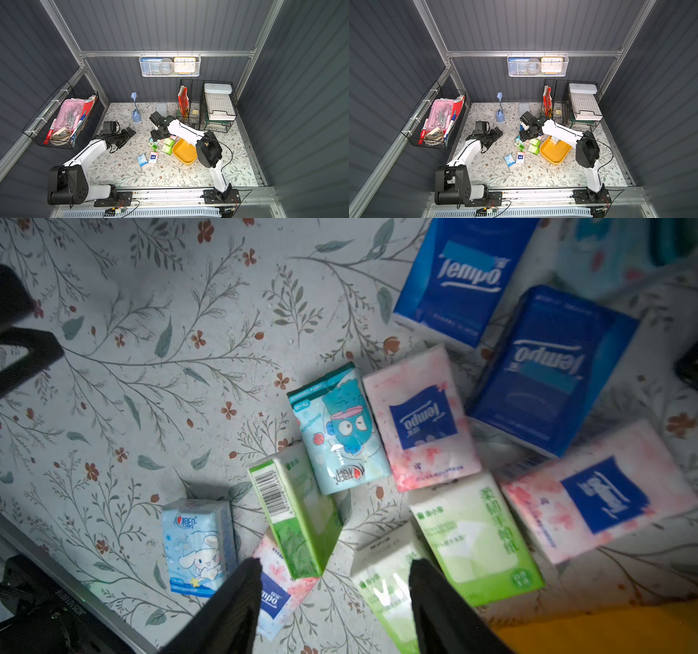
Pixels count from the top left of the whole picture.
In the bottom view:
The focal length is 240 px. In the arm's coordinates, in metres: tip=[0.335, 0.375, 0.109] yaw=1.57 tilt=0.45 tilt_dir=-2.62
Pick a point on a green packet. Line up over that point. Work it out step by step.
Green packet: at (385, 580)
Where the gripper would land: (369, 489)
Offset right in the image ≈ 0.015 m
Offset up in the image ≈ -0.050 m
Image right, in the arm's axes = (cos(yaw), sin(yaw)) = (cos(1.57), sin(1.57)) = (0.001, 1.000)
Image up, in the arm's axes = (-sin(yaw), cos(yaw)) = (-1.000, 0.001)
Move = offset right * image right + offset up * image up = 0.015 * (0.001, 1.000) + (-0.050) * (-1.000, 0.001) = (0.050, 0.015) m
Target = tip + move = (0.335, 0.375) + (0.050, 0.015) = (0.385, 0.390) m
Distance to move = sqrt(0.050^2 + 0.015^2) = 0.052 m
Lined up before moving (within 0.02 m)? 0.052 >= 0.02, so no
